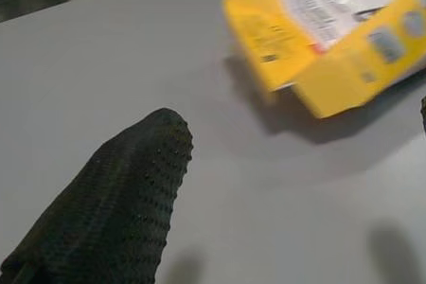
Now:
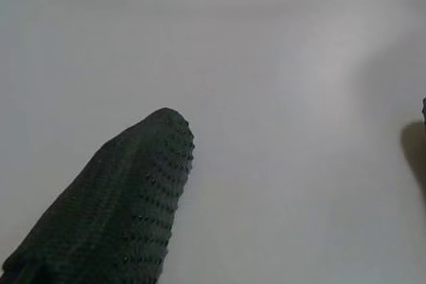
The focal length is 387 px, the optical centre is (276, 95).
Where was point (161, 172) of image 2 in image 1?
on the gripper
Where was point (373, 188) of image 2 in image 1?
out of view
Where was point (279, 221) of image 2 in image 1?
out of view
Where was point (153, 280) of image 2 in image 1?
on the gripper
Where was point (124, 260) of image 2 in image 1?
on the gripper
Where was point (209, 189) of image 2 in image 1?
out of view
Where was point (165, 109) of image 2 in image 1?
on the gripper
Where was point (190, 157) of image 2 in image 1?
on the gripper
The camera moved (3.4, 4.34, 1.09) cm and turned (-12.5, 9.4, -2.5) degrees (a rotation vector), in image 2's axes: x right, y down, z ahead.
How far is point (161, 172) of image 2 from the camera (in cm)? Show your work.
Match in image 1: it moves with the camera, so can't triangulate
Depth ≈ 8.0 cm
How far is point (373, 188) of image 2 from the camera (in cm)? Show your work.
Match in image 1: out of view, so can't triangulate
Depth ≈ 10.0 cm
